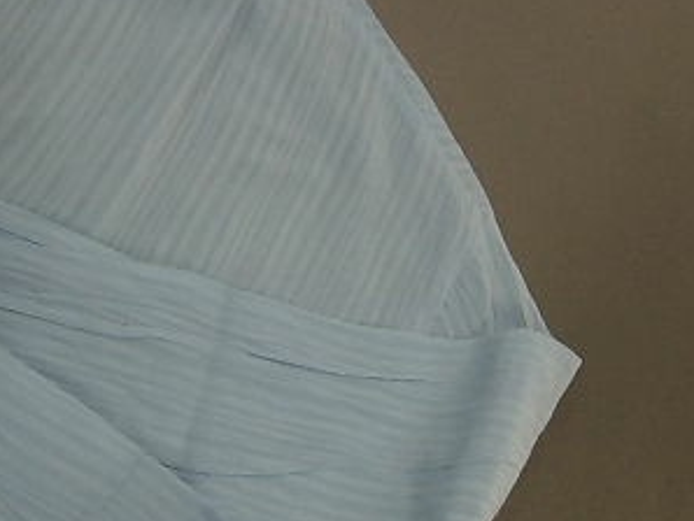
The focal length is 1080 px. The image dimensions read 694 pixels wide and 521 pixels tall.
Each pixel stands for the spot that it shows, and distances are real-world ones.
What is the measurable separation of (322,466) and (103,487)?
0.078 meters

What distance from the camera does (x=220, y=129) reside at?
356 millimetres

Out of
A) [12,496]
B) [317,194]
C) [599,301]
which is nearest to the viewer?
[12,496]

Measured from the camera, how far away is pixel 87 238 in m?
0.319

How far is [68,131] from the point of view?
12.74 inches

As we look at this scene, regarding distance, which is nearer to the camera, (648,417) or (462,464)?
(462,464)

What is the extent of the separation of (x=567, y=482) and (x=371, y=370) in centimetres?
10.2

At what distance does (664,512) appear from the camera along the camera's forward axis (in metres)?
0.449

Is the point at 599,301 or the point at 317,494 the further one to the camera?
the point at 599,301

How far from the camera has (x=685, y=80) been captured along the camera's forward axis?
0.508m

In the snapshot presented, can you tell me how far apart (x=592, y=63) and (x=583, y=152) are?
41 millimetres

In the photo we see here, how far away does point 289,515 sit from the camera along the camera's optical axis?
33.9 centimetres

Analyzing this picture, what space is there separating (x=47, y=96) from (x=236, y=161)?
2.59 inches

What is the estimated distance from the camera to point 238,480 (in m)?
0.331

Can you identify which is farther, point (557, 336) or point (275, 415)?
point (557, 336)

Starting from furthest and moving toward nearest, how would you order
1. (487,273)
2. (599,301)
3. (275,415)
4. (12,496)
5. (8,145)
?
(599,301), (487,273), (275,415), (8,145), (12,496)

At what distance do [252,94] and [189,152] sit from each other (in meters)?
0.034

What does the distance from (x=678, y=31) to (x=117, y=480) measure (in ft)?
1.116

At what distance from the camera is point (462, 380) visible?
15.13 inches

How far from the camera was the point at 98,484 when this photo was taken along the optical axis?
0.303 metres

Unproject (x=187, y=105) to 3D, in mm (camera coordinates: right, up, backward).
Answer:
(-52, 50, -350)

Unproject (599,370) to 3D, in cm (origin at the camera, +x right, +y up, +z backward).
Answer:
(10.0, -4.5, -44.2)

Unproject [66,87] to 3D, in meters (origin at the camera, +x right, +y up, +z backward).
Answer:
(-0.085, 0.053, -0.326)
